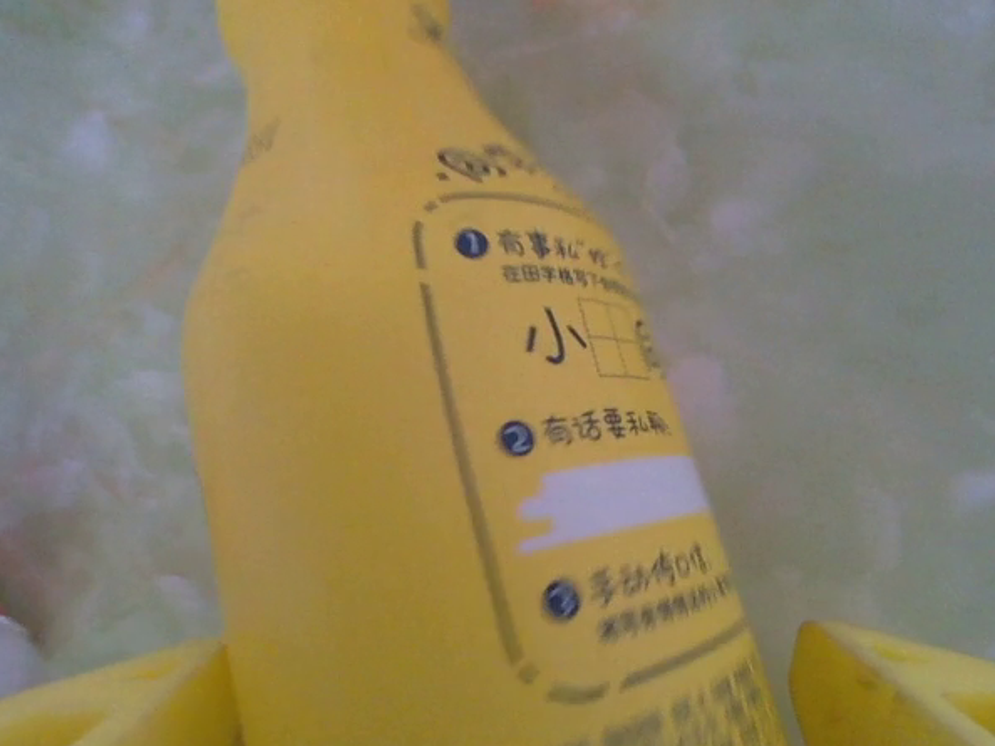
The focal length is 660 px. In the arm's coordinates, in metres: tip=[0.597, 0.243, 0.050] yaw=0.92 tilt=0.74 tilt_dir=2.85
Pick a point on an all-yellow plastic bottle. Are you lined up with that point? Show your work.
All-yellow plastic bottle: at (456, 436)
Spot straight below the gripper: (522, 659)
Offset right in the image ~ 0.004 m
Offset up in the image ~ 0.027 m
Image right, in the arm's axes = (cos(yaw), sin(yaw)) = (cos(0.92), sin(0.92)) = (0.606, 0.796)
Image up, in the arm's axes = (-sin(yaw), cos(yaw)) = (-0.796, 0.606)
Move = offset right * image right + offset up * image up = 0.004 * (0.606, 0.796) + 0.027 * (-0.796, 0.606) = (-0.019, 0.020) m
Target = tip + move = (0.597, 0.243) + (-0.019, 0.020) = (0.578, 0.263) m
Distance to move = sqrt((-0.019)**2 + 0.020**2) = 0.028 m
Lined up (within 0.02 m)? 0.028 >= 0.02, so no
